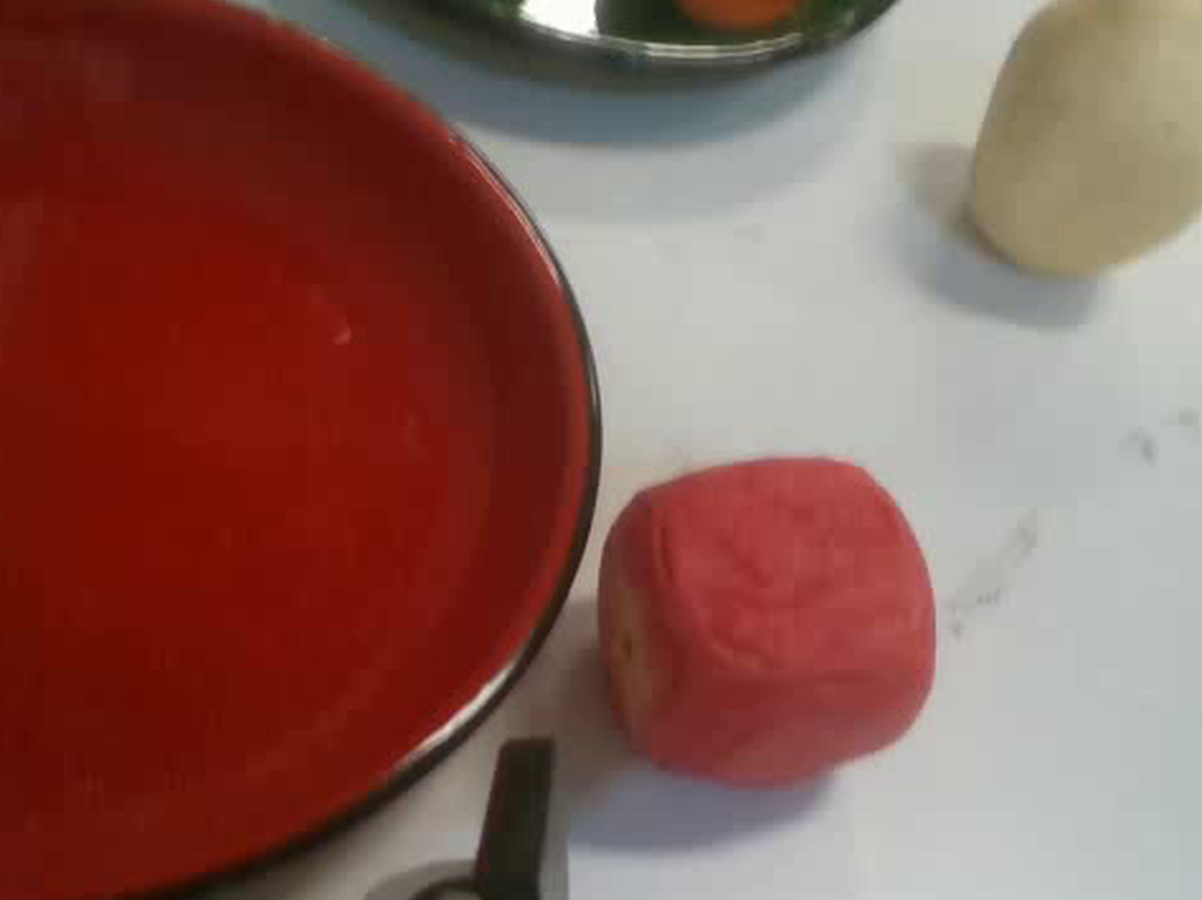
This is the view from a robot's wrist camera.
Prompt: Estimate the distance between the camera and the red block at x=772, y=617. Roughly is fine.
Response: 0.30 m, roughly.

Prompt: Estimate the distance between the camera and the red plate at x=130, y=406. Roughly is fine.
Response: 0.35 m, roughly.

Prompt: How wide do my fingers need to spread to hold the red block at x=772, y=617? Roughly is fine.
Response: 0.07 m, roughly.

